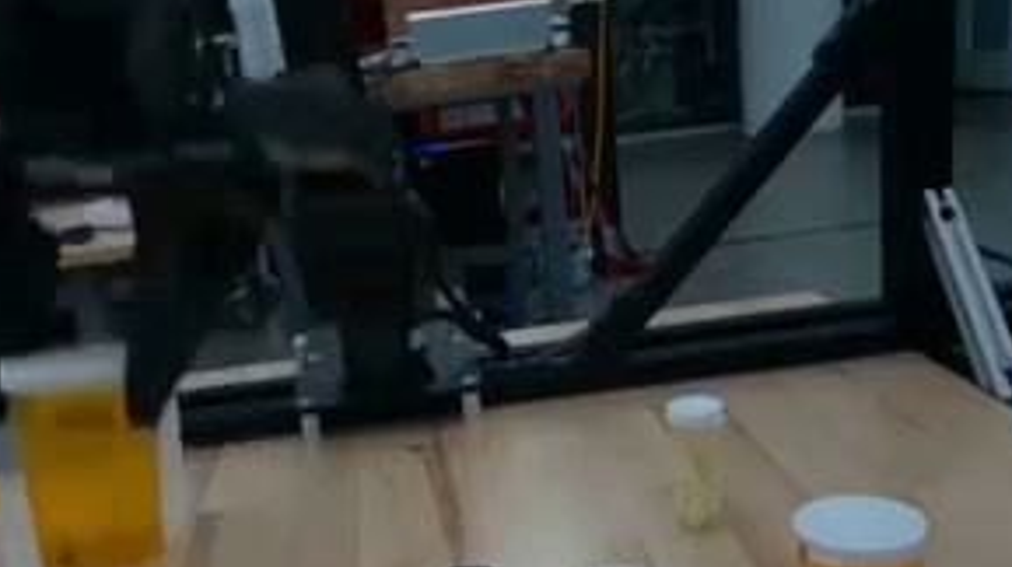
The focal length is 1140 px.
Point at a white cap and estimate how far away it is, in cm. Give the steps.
Pixel: (856, 530)
Edge pixels: (792, 524), (921, 538)
Apparent size = √((921 - 792)² + (538 - 524)²) = 130 px
Physical size ≈ 4.3 cm
Distance = focal length × physical size / apparent size = 1140 × 4.3 / 130 = 37.7 cm
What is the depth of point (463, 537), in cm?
58.1
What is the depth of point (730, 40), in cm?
504.5
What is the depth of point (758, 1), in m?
4.994
